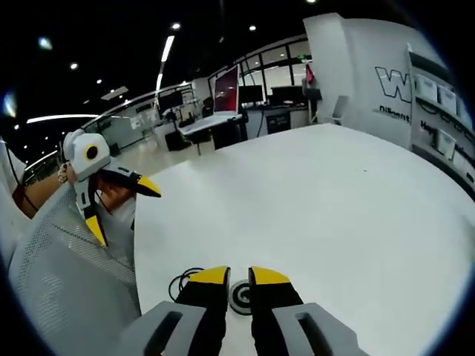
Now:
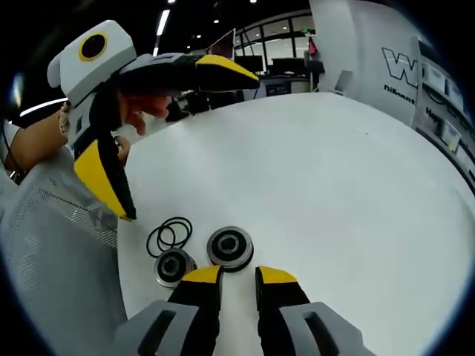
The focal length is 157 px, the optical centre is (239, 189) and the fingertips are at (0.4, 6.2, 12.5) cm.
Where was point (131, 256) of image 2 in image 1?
[149, 289]
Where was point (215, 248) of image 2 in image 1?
[235, 297]
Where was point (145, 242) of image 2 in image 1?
[166, 288]
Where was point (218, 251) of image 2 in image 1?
[238, 300]
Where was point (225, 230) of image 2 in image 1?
[244, 282]
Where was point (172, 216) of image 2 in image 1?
[189, 266]
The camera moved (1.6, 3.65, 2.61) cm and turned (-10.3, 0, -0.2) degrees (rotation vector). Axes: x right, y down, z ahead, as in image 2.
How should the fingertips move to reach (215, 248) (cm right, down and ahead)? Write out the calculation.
Match in image 1: (235, 297)
Lens distortion: large, but it mostly cancels out here
Corrected for the turn = (235, 297) rotated by (10.3, 0, 0.2) degrees = (235, 260)
Parallax in x = 235 - 215 = 20 px
Pixels from centre = 235 - 239 = -4 px
Depth = (focal length * move right - pixels from centre * move ahead) / parallax = (157 * 1.6 - (-4) * 2.61) / 20 = (251.2 - (-10.44)) / 20 = 261.64 / 20 = 13.1 cm
Right of the camera: about -2.1 cm
Down from the camera: about 5.2 cm
From the fingertips = (right, down, depth) - fingertips = (-2.1, 5.2, 13.1) - (0.4, 6.2, 12.5) = (-2.5, -1.0, 0.6) cm
Between the fingers? maybe
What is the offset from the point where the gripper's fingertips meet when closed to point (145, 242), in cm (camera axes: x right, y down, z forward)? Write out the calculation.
Match in image 1: (166, 288)
Lens distortion: large, but it mostly cancels out here
Corrected for the turn = (166, 288) rotated by (10.3, 0, 0.2) degrees = (172, 252)
Parallax in x = 172 - 145 = 27 px
Pixels from centre = 172 - 239 = -67 px
Depth = (focal length * move right - pixels from centre * move ahead) / parallax = (157 * 1.6 - (-67) * 2.61) / 27 = (251.2 - (-174.87)) / 27 = 426.07 / 27 = 15.8 cm
Right of the camera: about -11.4 cm
Down from the camera: about 6.5 cm
From the fingertips = (right, down, depth) - fingertips = (-11.4, 6.5, 15.8) - (0.4, 6.2, 12.5) = (-11.8, 0.3, 3.3) cm
Between the fingers? no
